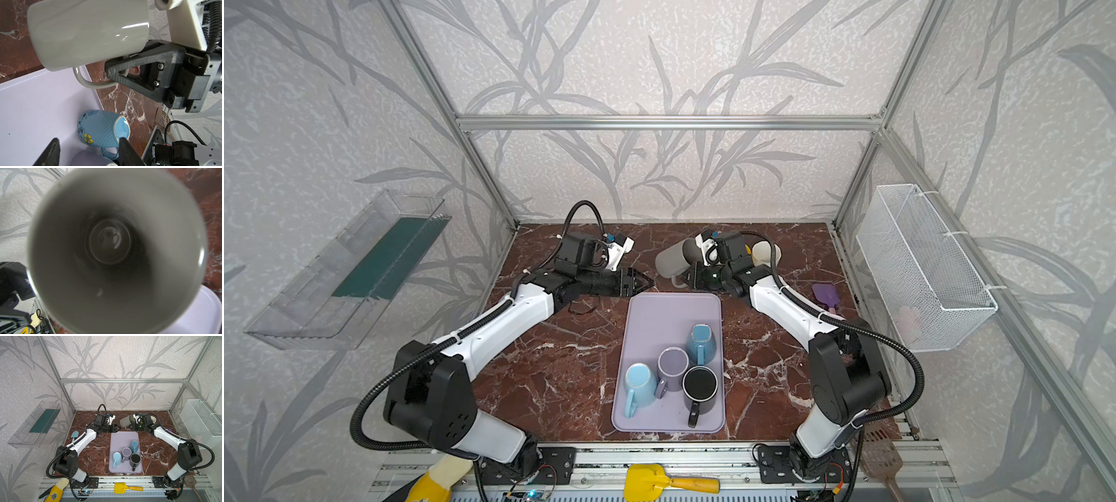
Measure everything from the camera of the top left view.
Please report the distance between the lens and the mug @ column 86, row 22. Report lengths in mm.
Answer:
Close to 105 millimetres.
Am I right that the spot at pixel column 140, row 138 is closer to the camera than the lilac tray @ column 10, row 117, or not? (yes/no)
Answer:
no
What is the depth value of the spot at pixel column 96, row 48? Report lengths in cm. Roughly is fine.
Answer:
Roughly 12 centimetres from the viewpoint.
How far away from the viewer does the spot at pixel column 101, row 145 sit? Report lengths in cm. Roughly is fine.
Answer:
It's 27 centimetres away.
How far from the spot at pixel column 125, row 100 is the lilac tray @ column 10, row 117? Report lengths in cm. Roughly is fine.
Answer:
37 centimetres or so.
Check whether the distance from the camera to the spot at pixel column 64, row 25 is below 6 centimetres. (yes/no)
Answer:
no
